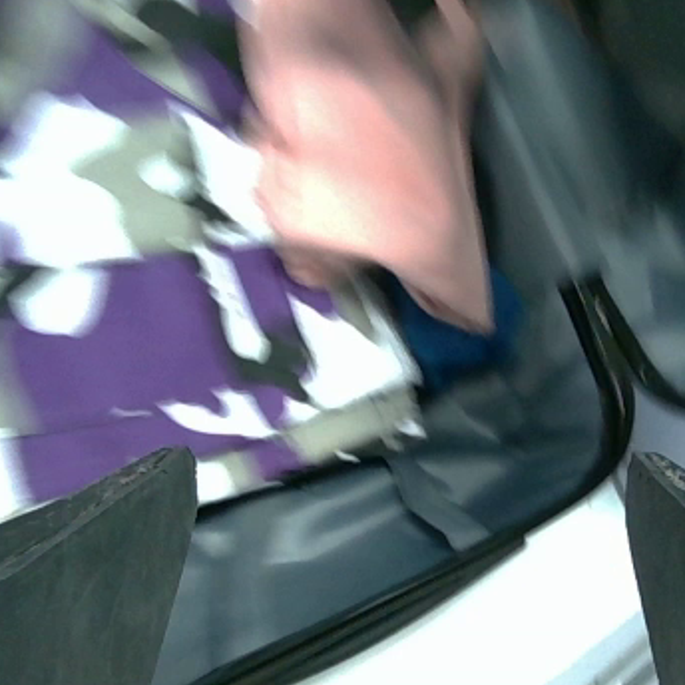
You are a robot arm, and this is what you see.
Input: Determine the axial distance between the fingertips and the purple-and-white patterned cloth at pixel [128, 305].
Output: 6.5 inches from the fingertips.
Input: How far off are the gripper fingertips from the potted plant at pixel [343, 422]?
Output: This image doesn't seem to have a potted plant in it.
